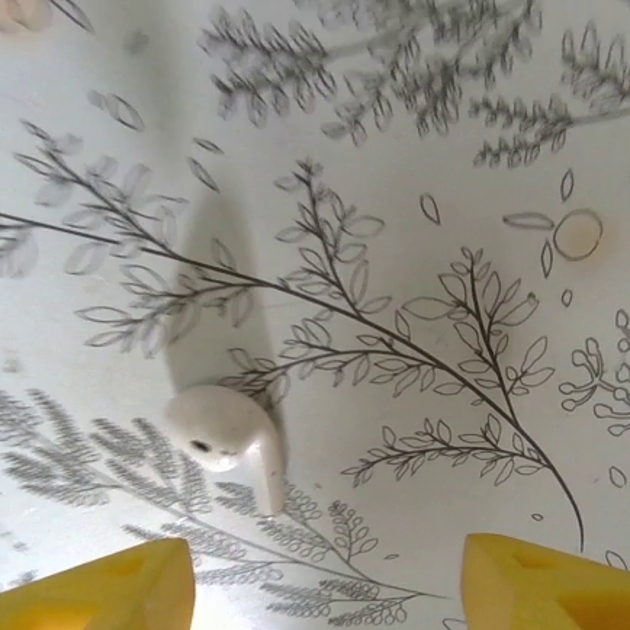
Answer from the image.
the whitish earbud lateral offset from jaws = left by 2.0 cm
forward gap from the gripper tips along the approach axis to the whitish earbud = 1.9 cm
